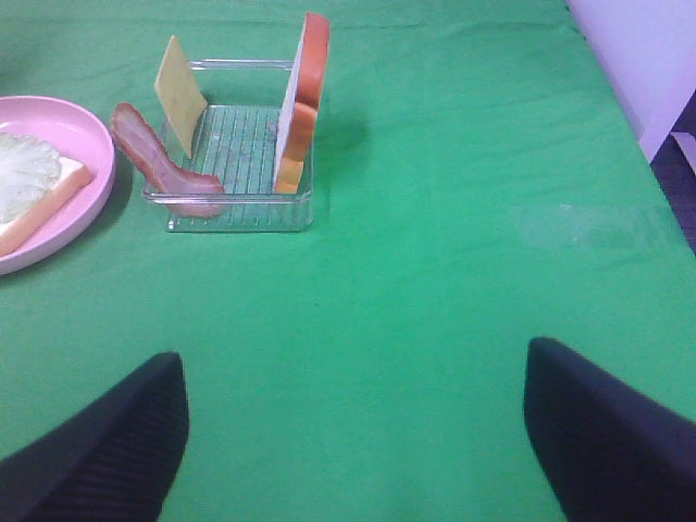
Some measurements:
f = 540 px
ok so pixel column 663, row 482 and pixel column 286, row 361, which one is further away from the camera in this shot
Pixel column 286, row 361.
ok so pixel column 570, row 147 and pixel column 134, row 22, which one is further away from the camera in this shot
Pixel column 134, row 22.
Find the depth of pixel column 350, row 373.
38.3cm.
What's the camera depth reading for pixel column 174, row 276?
43.2cm.
Along the viewing direction, how far away is pixel column 95, row 302?
41.5cm.
Estimate the true distance between pixel column 350, row 373 and pixel column 286, row 361.
4.7cm.
How far is pixel column 570, row 147 to pixel column 663, row 482?
52.0cm.
